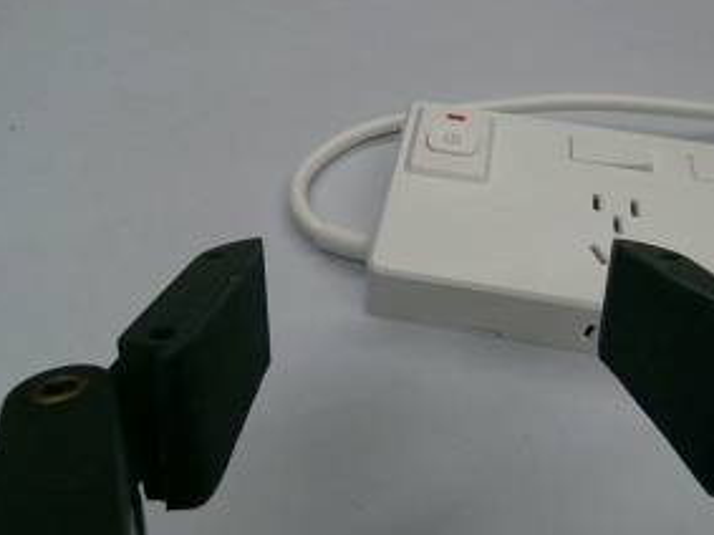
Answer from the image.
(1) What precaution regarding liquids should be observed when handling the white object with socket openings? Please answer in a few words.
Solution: Keep it completely dry.
(2) How far is the strip seen at 647,223 from where the picture was taken? No need to be exact. Reply in plain English.
Solution: Depth: 0.17 metres.
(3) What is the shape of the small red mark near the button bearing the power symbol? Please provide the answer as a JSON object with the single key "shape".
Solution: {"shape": "rectangle"}
(4) I want the one farther from the camera, the spot at 397,218 or the spot at 92,64. Reply in plain English.
Solution: The spot at 92,64, it's more distant.
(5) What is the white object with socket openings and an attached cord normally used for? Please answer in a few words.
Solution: Supplying electricity to plugged-in devices.
(6) I want the one farther from the camera, the spot at 129,261 or the spot at 177,465. Reply in plain English.
Solution: The spot at 129,261 is the more distant one.
(7) Need depth of the spot at 306,172 from the camera. No need to be exact. Reply in plain English.
Solution: I'd say 0.22 metres.
